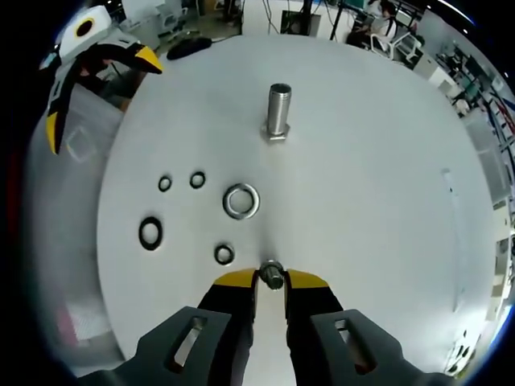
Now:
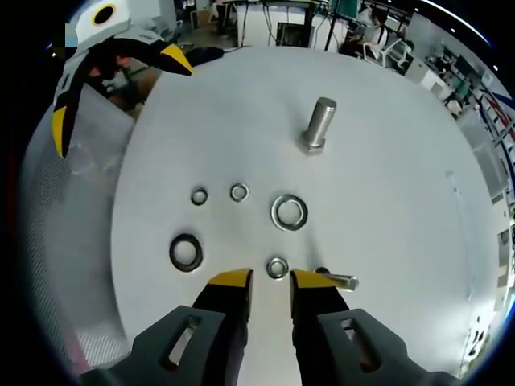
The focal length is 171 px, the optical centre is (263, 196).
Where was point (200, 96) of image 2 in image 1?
[181, 88]
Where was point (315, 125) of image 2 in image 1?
[273, 112]
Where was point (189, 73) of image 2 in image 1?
[160, 72]
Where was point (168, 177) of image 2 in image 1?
[143, 166]
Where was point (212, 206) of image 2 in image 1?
[175, 192]
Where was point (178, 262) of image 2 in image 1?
[144, 241]
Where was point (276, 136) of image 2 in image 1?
[242, 125]
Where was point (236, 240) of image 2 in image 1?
[191, 224]
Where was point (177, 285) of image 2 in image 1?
[143, 262]
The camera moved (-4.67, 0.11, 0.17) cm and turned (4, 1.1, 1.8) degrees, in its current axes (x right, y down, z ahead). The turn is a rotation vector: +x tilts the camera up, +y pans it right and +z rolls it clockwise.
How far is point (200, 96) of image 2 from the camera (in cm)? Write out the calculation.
In image 1: (181, 88)
Lens distortion: too large to triangulate
Depth by eye: about 22.7 cm
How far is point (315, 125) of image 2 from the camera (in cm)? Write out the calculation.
In image 1: (273, 112)
Lens distortion: too large to triangulate
Depth by eye: about 15.1 cm
